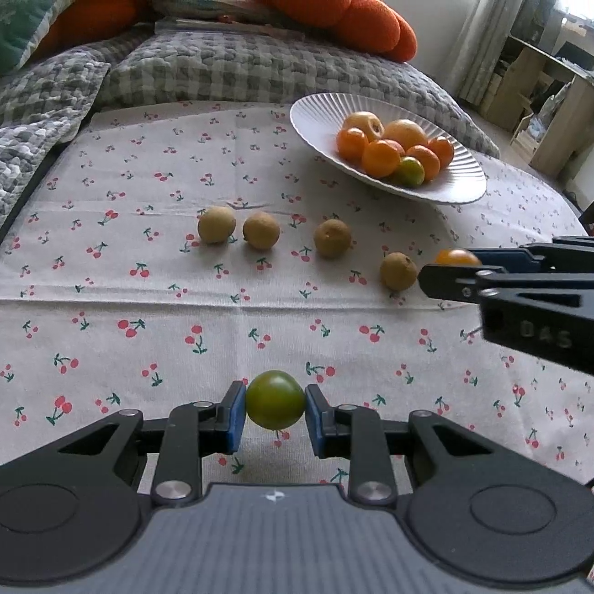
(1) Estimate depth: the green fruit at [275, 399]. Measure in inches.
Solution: Depth: 5.5 inches.
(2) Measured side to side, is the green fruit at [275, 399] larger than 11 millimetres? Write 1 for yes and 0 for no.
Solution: 1
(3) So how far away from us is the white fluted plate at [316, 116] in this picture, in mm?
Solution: It's about 317 millimetres away.
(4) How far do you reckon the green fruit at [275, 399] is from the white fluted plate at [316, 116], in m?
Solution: It comes to 0.305 metres.
